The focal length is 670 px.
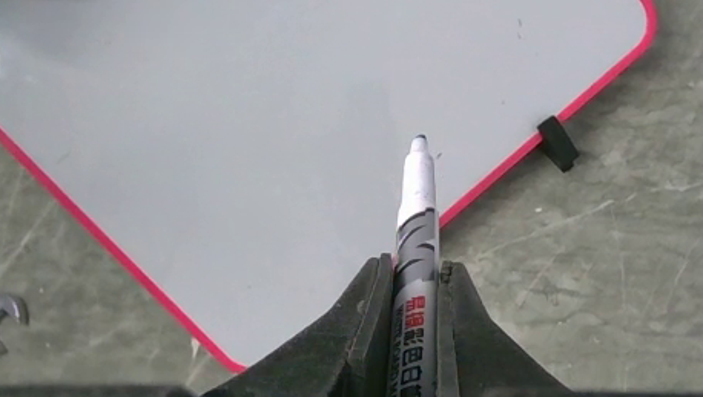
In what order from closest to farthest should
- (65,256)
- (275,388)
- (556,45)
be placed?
(275,388)
(556,45)
(65,256)

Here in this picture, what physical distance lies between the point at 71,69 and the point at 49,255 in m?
0.191

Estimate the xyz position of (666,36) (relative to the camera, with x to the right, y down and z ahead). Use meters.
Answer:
(0.211, -0.109, 0.421)

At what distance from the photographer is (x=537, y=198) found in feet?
1.382

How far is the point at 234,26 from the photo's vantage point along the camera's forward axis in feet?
1.353

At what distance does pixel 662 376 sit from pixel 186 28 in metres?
0.347

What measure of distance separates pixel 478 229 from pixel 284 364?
35.4cm

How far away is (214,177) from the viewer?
0.430 meters

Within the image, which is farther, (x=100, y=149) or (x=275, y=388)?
(x=100, y=149)

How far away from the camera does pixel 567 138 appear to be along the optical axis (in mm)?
399

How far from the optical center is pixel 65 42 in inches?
16.54

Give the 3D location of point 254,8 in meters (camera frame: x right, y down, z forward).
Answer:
(-0.057, -0.114, 0.410)

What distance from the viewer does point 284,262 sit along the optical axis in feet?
1.426

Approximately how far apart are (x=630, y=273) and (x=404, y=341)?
31.2 centimetres

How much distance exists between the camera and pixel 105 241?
446 millimetres

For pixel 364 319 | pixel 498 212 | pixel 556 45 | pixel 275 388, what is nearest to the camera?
pixel 275 388

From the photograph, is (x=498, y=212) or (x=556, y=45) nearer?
(x=556, y=45)

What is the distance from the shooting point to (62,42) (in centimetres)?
42.0

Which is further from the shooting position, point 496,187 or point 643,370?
point 496,187

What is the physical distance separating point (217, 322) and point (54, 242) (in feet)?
0.618

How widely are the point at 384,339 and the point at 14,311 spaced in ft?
1.652

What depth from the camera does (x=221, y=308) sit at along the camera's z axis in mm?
444

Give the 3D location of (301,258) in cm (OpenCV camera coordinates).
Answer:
(-3.0, 3.8, 43.3)
